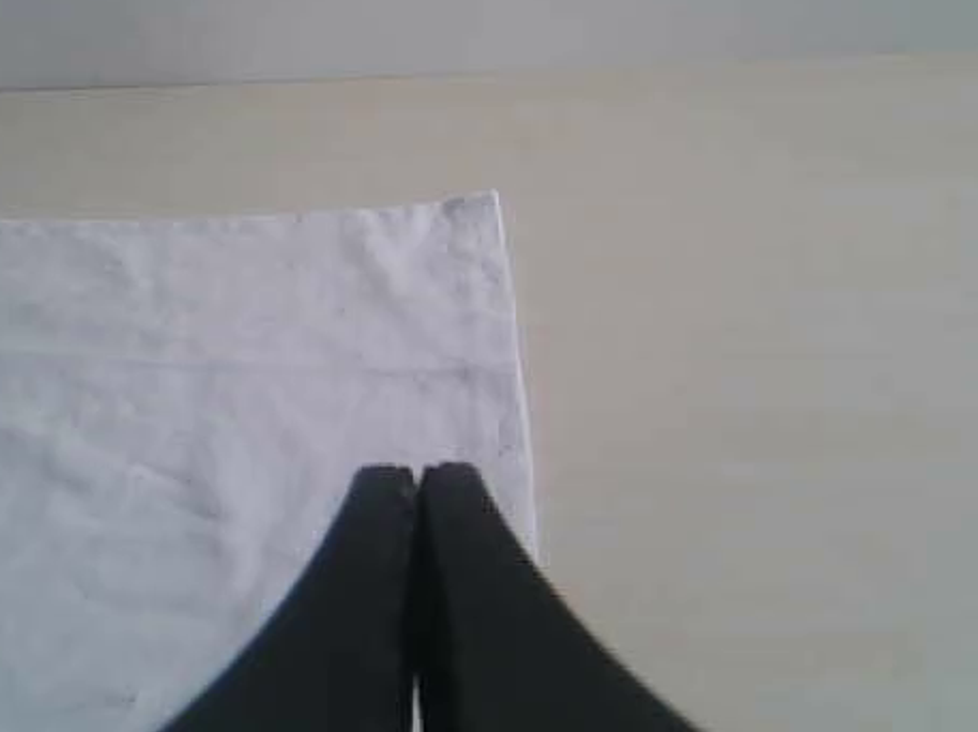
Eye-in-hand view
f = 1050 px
Fingertips to the white T-shirt at (95, 422): how far, in mm?
=> approximately 319 millimetres
